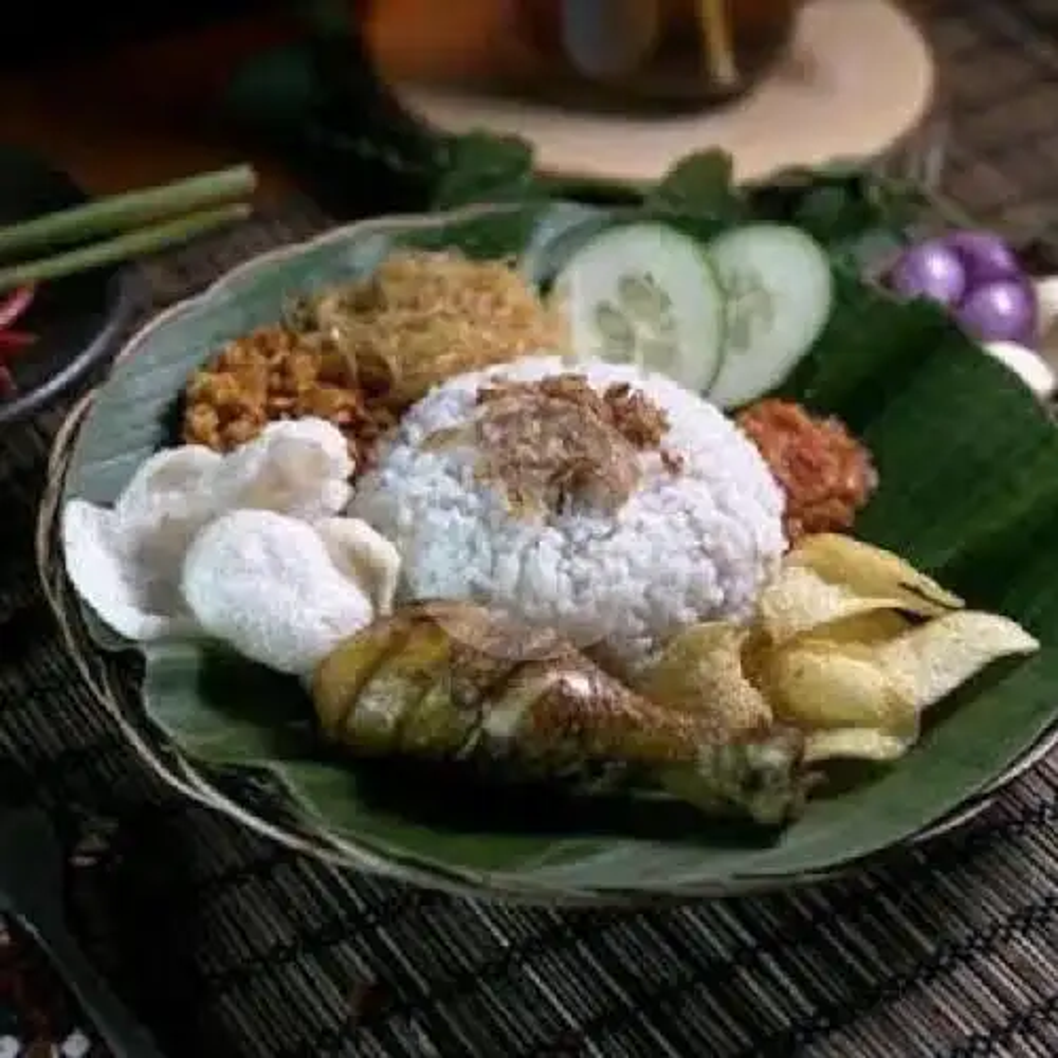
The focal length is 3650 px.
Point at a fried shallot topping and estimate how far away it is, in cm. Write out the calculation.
Location: (566, 441)
Edge pixels: (434, 439), (678, 460)
Apparent size = sqrt((678 - 434)**2 + (460 - 439)**2) = 245 px
Physical size ~ 5.9 cm
Distance from the camera = focal length * physical size / apparent size = 3650 * 5.9 / 245 = 87.9 cm
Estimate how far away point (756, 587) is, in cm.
89.3
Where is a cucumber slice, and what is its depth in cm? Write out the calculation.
Location: (767, 307)
Edge pixels: (748, 403), (783, 225)
Apparent size = sqrt((783 - 748)**2 + (403 - 225)**2) = 181 px
Physical size ~ 4.8 cm
Distance from the camera = focal length * physical size / apparent size = 3650 * 4.8 / 181 = 96.8 cm
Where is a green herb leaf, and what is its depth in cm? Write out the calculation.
Location: (485, 172)
Edge pixels: (436, 183), (532, 163)
Apparent size = sqrt((532 - 436)**2 + (183 - 163)**2) = 98 px
Physical size ~ 2.9 cm
Distance from the camera = focal length * physical size / apparent size = 3650 * 2.9 / 98 = 108.0 cm
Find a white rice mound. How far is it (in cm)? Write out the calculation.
Location: (585, 546)
Edge pixels: (356, 500), (783, 542)
Apparent size = sqrt((783 - 356)**2 + (542 - 500)**2) = 429 px
Physical size ~ 10.4 cm
Distance from the camera = focal length * physical size / apparent size = 3650 * 10.4 / 429 = 88.5 cm
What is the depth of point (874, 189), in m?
1.089
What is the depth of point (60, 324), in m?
0.979
